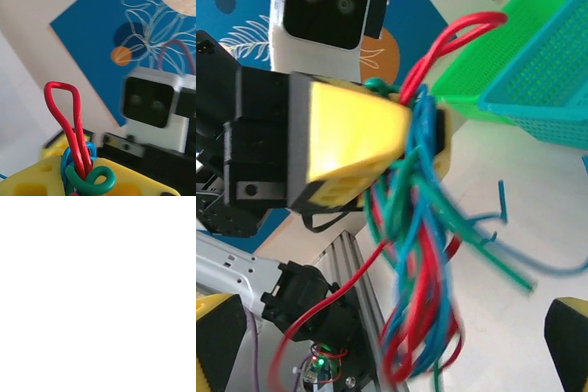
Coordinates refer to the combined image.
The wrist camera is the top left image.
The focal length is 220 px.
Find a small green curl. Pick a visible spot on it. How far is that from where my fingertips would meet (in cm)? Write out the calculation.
Where the fingertips would meet: at (79, 169), depth ≈ 9.4 cm
Small green curl: at (81, 184), depth ≈ 6.7 cm
Ahead = object depth - fingertip depth = 6.7 - 9.4 = -2.7 cm
Right of the fingertips ≈ 0.0 cm
Down from the fingertips ≈ -0.5 cm
Distance = sqrt(ahead^2 + right^2 + down^2) = sqrt((-2.7)^2 + 0.0^2 + (-0.5)^2) = 2.7 cm
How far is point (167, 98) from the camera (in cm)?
16.6
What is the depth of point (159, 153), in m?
0.183
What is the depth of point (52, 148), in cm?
17.9
